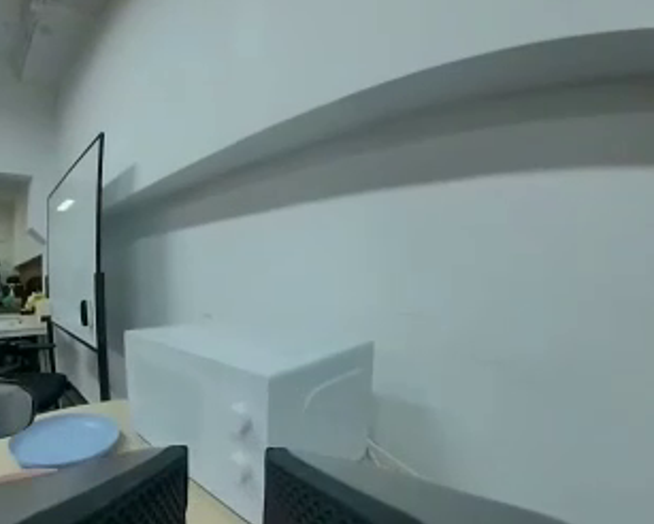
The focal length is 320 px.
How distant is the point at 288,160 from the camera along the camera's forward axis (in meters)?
0.904

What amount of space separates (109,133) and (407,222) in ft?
4.844

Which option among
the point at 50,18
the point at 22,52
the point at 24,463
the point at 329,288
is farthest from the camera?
the point at 22,52

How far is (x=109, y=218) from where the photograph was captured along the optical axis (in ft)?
5.331

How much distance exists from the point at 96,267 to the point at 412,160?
3.584ft

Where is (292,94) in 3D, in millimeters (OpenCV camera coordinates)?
(-59, -366, 681)

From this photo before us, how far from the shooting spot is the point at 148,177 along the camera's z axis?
1.054 m

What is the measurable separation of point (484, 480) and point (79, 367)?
281.0 centimetres

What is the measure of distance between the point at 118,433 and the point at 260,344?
39.5cm

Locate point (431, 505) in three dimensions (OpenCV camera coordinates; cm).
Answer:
(2.9, 5.8, 6.9)

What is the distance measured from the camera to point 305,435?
0.431 meters

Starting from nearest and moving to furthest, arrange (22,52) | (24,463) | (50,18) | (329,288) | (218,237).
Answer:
(24,463) → (329,288) → (218,237) → (50,18) → (22,52)

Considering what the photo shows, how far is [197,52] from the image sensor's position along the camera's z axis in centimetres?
90.0

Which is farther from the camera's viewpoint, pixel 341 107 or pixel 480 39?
pixel 341 107

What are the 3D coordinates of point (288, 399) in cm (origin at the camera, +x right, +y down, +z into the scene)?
(-4.4, 17.9, 39.9)

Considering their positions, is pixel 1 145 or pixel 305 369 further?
pixel 1 145

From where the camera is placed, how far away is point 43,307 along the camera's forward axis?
1.552 meters

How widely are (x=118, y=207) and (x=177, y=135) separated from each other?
654 millimetres

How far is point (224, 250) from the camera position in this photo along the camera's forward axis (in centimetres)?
104.4

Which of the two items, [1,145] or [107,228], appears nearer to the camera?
[107,228]

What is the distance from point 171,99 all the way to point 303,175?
0.571 metres

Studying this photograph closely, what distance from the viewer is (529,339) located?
58.5cm

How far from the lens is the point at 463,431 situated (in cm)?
62.8
